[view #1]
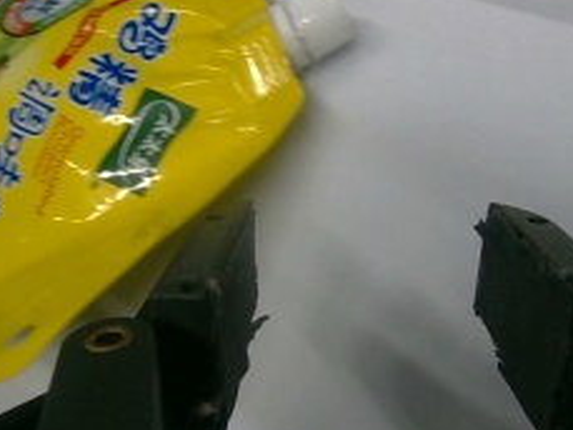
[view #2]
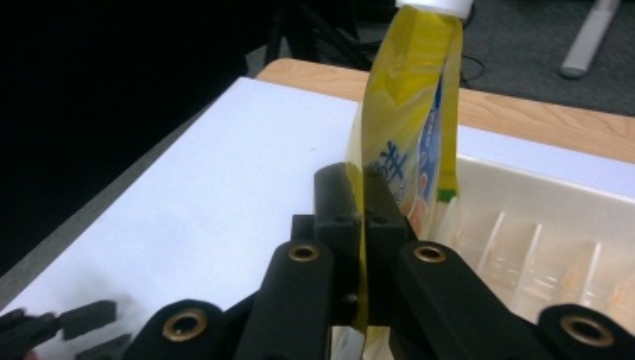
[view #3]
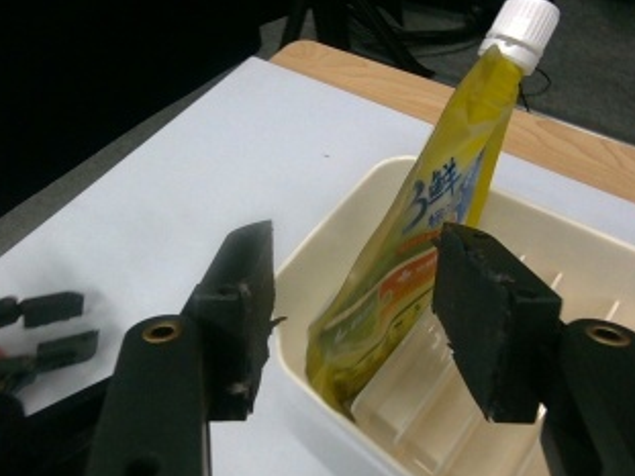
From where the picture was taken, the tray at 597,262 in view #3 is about 9.0 inches away.
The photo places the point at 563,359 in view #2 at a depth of 2.1 inches.
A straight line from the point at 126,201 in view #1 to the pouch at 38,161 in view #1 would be 1.5 inches long.
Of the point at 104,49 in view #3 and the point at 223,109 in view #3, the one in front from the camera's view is the point at 223,109 in view #3.
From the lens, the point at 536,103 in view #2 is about 14.7 inches away.
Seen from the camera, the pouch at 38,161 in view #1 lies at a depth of 6.8 inches.
